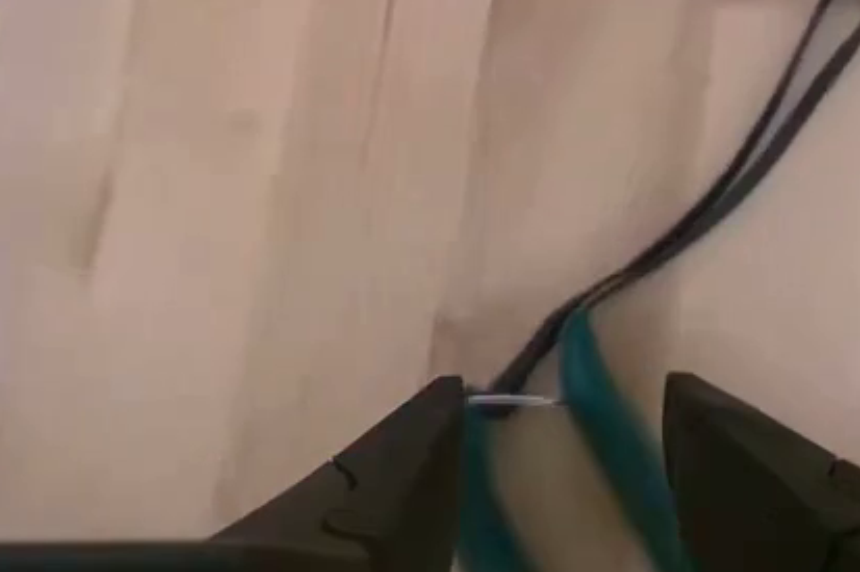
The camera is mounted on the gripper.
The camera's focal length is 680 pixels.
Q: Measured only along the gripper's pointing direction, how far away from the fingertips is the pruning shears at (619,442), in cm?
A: 1.8
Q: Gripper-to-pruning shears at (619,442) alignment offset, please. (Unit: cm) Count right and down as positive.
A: 1.2, 2.0
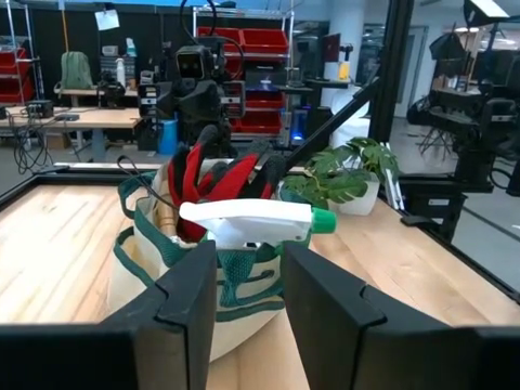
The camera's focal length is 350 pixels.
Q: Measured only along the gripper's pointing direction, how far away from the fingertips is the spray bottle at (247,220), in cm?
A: 9.4
